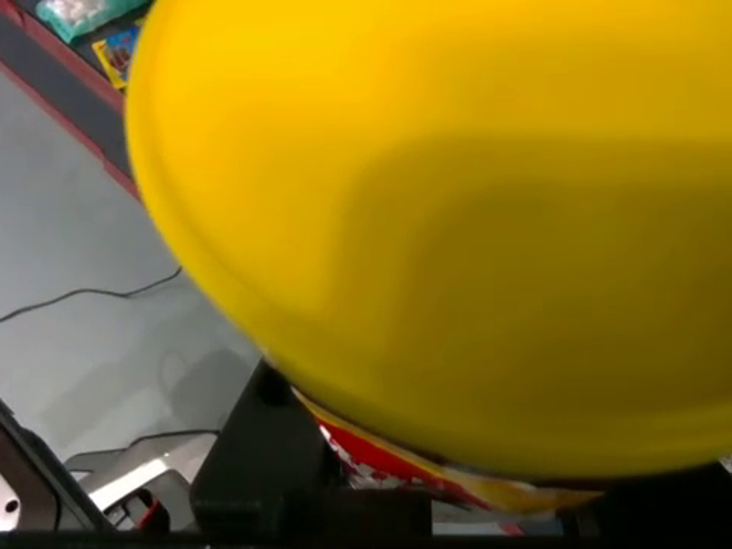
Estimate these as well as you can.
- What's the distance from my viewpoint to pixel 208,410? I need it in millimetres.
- 1202 millimetres
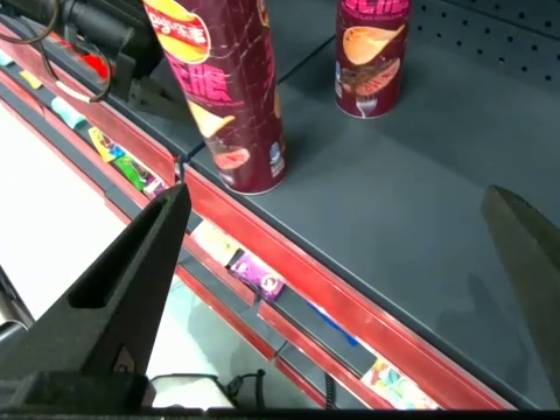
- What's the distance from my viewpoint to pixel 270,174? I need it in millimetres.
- 334 millimetres
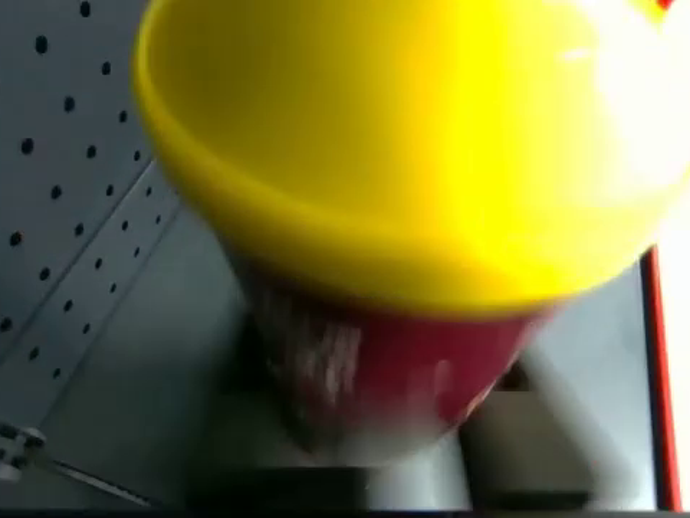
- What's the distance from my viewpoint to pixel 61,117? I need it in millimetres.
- 191 millimetres
